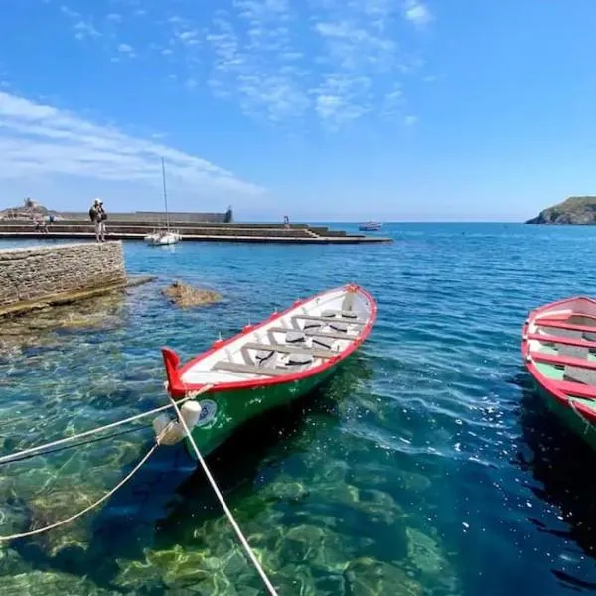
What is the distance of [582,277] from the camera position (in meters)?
30.9

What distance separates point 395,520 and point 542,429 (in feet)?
13.0

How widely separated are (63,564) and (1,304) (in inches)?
485

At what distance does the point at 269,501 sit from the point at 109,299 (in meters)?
14.7

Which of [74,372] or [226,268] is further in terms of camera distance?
[226,268]

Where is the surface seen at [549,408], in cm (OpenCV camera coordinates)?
(457, 201, 788)

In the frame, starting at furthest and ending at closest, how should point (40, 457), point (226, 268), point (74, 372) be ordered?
1. point (226, 268)
2. point (74, 372)
3. point (40, 457)

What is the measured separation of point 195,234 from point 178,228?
3.45 metres

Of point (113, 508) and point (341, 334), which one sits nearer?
point (113, 508)

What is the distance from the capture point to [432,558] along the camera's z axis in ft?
16.8

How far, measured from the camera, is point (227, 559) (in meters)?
5.04

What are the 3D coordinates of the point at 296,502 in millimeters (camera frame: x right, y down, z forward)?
(-21, 2840, 6039)

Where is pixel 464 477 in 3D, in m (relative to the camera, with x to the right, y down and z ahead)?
(2.56, 2.76, 6.68)

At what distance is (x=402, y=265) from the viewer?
36.5 m

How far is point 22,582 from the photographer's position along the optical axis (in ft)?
15.4

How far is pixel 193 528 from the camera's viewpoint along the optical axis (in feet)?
18.0

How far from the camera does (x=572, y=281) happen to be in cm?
2875

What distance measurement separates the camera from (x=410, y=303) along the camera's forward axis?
20000mm

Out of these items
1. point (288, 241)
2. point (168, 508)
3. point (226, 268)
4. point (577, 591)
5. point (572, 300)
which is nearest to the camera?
point (577, 591)

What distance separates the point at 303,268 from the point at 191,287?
13.2m

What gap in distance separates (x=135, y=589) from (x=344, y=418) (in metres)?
4.64

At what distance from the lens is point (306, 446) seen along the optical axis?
738 cm

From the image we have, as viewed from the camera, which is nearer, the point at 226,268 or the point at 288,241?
the point at 226,268
